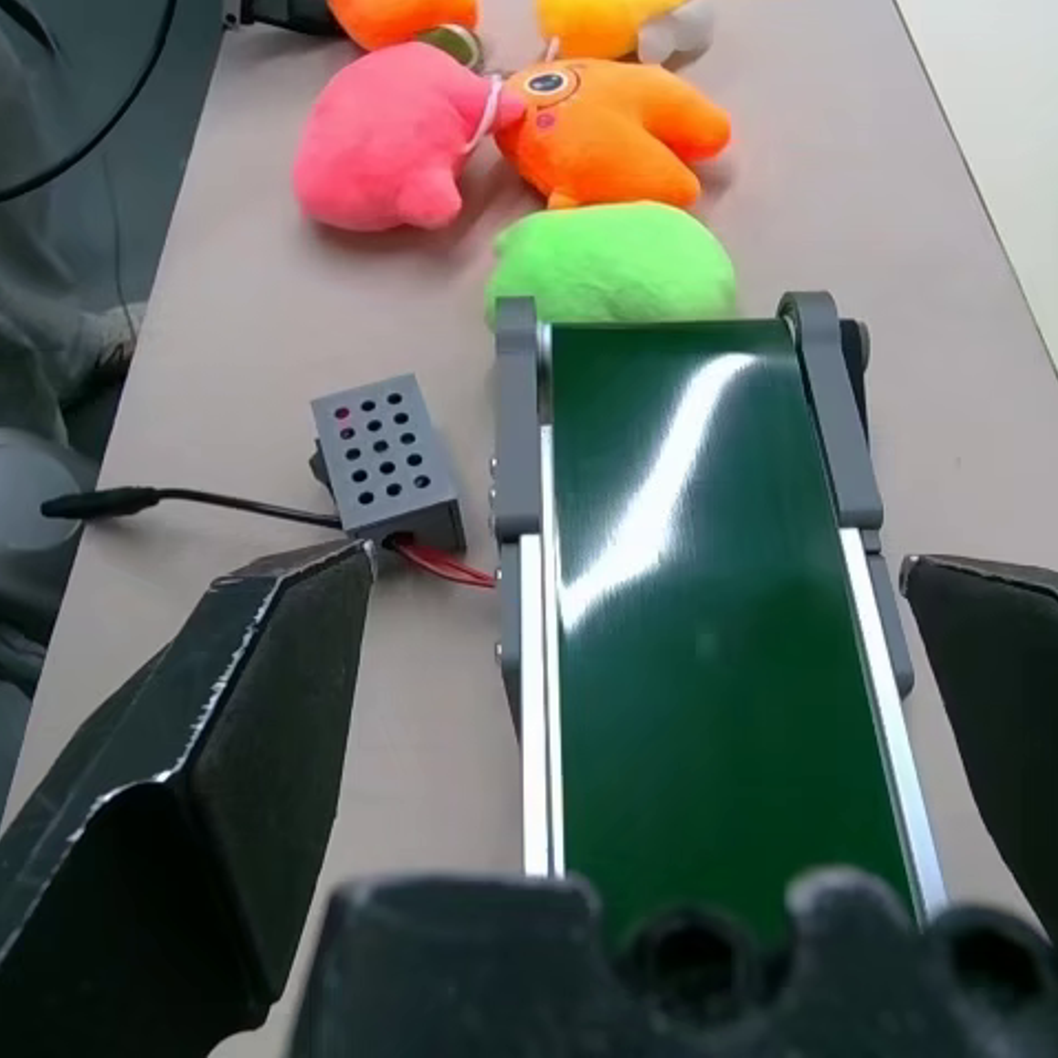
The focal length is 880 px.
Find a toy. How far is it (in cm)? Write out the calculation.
Position in the image: (612, 131)
Endpoints: (497, 135), (729, 131)
Size in the image = sqrt((729 - 497)^2 + (135 - 131)^2) = 232 px
Real size ≈ 10.8 cm
Depth = focal length * real size / size in the image = 880 * 10.8 / 232 = 41.0 cm
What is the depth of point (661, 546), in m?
0.248
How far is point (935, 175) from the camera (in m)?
0.436
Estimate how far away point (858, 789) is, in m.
0.212
